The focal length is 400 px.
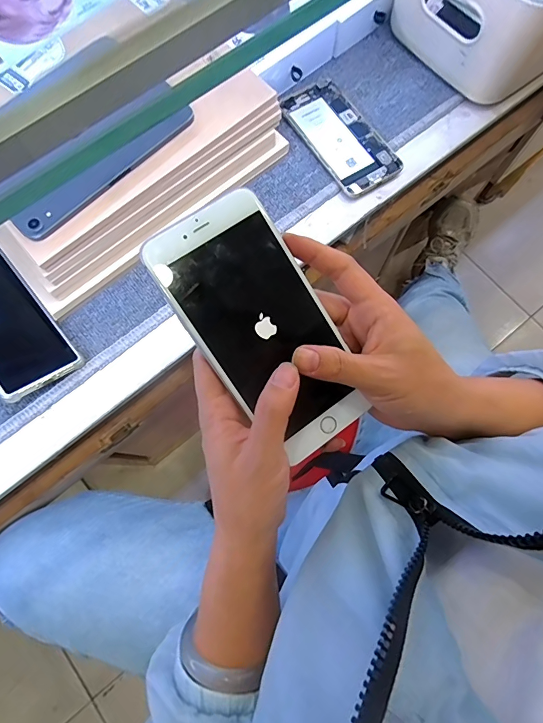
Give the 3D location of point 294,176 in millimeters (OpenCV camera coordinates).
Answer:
(26, -211, 461)

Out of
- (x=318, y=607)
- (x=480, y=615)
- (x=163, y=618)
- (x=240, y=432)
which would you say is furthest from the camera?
(x=163, y=618)

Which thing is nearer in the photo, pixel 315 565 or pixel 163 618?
pixel 315 565

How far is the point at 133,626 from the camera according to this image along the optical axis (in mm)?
374

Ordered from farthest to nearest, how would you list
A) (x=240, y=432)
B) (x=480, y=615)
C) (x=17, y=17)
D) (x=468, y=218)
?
(x=468, y=218)
(x=17, y=17)
(x=240, y=432)
(x=480, y=615)

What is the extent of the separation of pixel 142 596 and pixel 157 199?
0.382 metres

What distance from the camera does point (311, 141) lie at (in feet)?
1.533

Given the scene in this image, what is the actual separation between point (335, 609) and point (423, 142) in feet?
1.613

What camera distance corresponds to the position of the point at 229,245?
23.2cm

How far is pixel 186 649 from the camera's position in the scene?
0.245 meters

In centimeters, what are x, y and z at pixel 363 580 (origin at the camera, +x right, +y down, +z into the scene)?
(4.4, 10.4, 19.3)

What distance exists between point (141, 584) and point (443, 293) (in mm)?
563

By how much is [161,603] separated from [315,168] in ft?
1.577

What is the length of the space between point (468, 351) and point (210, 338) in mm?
403

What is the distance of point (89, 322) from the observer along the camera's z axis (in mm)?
419

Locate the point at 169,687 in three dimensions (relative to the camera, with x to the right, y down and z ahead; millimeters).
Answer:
(-61, 194, 241)

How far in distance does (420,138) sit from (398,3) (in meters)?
0.161

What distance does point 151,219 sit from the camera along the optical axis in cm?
40.7

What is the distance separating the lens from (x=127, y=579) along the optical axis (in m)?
0.389

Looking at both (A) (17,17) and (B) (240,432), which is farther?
(A) (17,17)

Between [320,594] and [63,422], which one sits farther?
[63,422]

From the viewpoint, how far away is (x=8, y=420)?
394 millimetres

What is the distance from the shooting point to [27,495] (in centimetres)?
44.4
